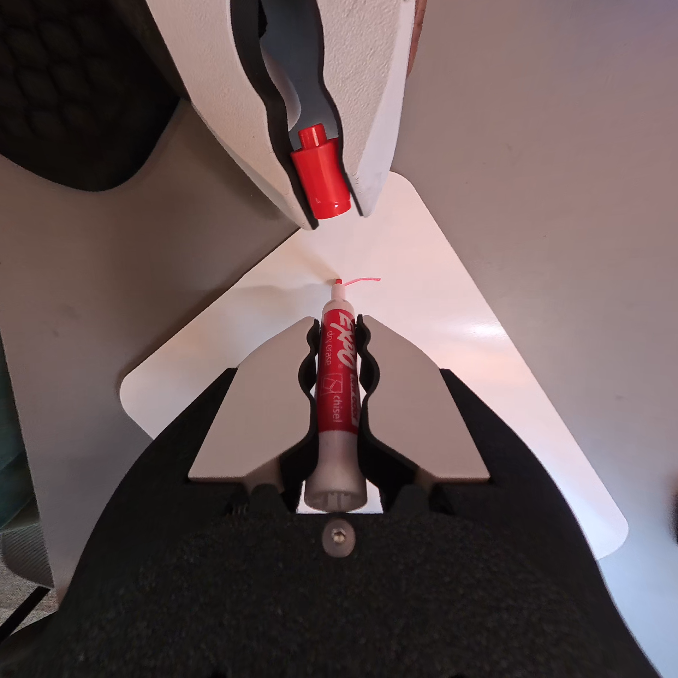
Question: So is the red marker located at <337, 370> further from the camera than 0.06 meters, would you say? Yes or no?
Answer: Yes.

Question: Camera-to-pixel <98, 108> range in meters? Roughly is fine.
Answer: Approximately 0.14 meters.

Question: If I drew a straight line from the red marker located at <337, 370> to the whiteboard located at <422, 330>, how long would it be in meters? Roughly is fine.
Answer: Approximately 0.09 meters.

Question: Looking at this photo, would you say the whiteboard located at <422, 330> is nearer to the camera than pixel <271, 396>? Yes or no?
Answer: No.

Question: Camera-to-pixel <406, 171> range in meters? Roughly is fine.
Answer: Approximately 0.16 meters.

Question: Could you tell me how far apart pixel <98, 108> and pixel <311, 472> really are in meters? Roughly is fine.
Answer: Approximately 0.19 meters.

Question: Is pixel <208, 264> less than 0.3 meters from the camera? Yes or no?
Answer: Yes.

